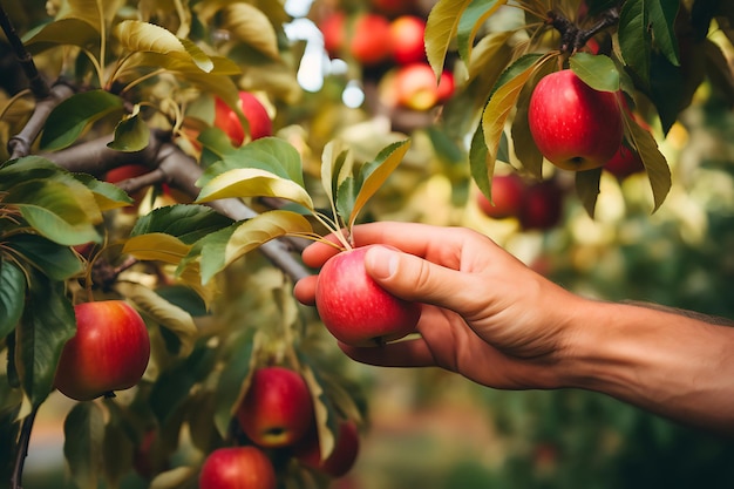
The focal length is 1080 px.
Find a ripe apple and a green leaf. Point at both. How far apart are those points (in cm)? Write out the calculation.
Ripe apple: pixel (360, 304), depth ≈ 67.9 cm
Green leaf: pixel (42, 337), depth ≈ 62.2 cm
Difference in the image plane ≈ 18.4 cm
Depth difference = 67.9 − 62.2 = 5.7 cm
Total distance = √(difference in the image plane² + depth difference²) = √(18.4² + 5.7²) = 19.3 cm
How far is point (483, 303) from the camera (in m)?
0.695
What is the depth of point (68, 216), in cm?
60.2
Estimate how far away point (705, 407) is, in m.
0.710
